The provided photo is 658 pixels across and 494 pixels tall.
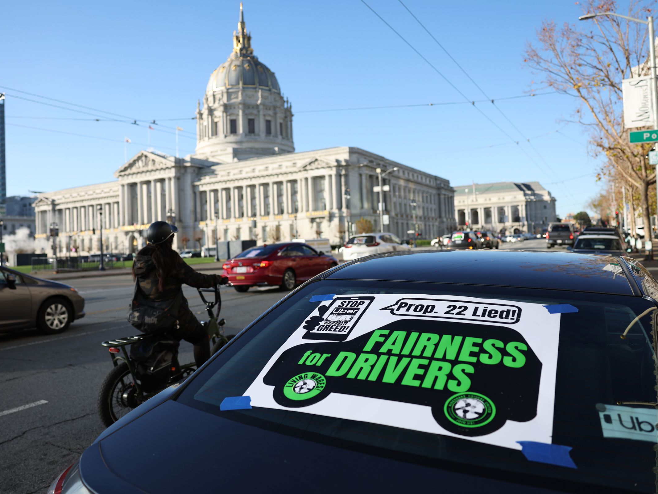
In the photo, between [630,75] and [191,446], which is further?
[630,75]

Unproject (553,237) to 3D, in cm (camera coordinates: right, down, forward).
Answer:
(1903, -82, 4569)

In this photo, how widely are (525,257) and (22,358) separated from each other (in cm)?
755

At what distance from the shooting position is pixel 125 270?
3878 cm

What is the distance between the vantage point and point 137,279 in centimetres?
471

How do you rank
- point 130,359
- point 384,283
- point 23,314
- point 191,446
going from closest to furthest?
point 191,446, point 384,283, point 130,359, point 23,314

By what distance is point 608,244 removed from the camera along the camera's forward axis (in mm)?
16912

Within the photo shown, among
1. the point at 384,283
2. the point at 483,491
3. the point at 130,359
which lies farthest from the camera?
the point at 130,359

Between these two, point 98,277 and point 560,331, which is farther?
point 98,277

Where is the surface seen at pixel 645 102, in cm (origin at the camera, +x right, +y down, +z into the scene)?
(1124, -511, 1913)

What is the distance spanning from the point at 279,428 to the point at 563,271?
4.41ft

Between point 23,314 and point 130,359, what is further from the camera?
point 23,314

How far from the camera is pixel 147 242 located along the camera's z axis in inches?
177

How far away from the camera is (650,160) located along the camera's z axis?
63.2 feet

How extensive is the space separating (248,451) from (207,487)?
174 millimetres

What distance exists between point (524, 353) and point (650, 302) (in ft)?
1.77

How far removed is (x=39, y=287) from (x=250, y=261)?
7208mm

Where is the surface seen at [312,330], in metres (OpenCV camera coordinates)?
(-0.07, 0.33, 2.17)

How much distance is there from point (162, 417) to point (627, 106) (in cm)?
2170

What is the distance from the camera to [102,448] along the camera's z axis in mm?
1783

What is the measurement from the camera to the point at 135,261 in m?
4.74

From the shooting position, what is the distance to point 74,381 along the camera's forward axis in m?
6.33

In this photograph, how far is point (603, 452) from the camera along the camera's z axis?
4.74 feet
